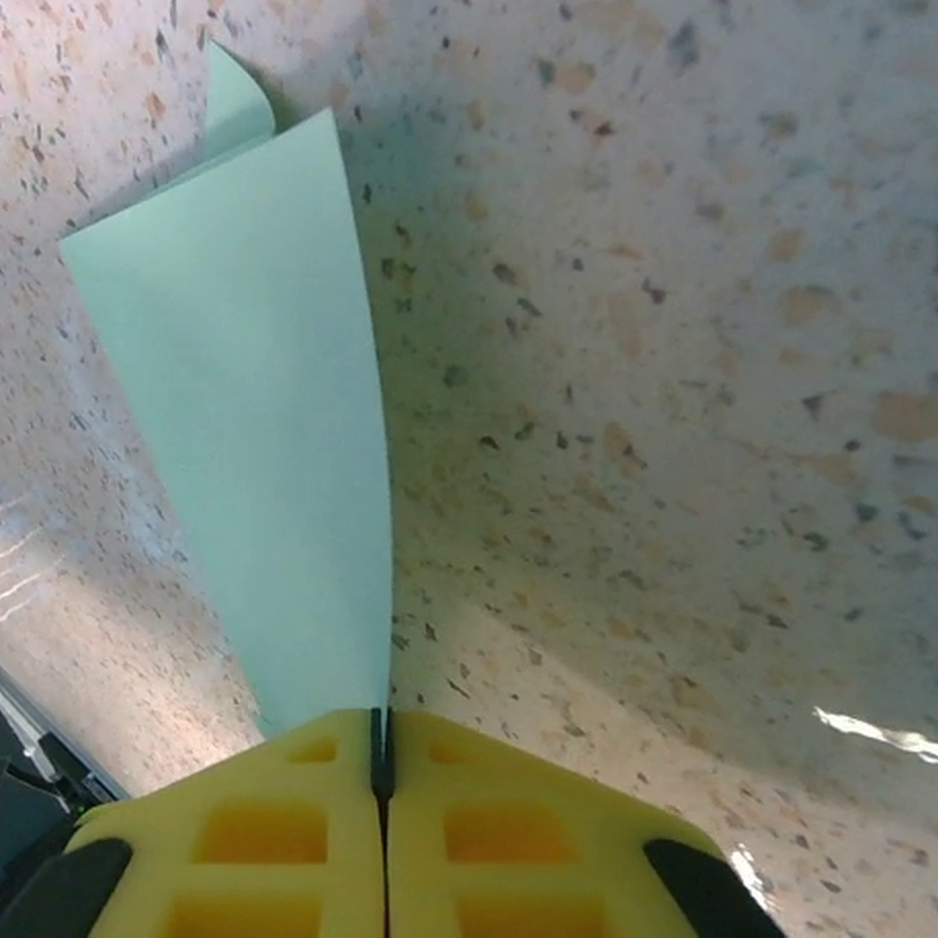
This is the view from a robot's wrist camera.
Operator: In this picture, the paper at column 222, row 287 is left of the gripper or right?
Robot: The answer is left.
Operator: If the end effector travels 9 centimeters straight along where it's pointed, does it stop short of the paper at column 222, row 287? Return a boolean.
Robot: false
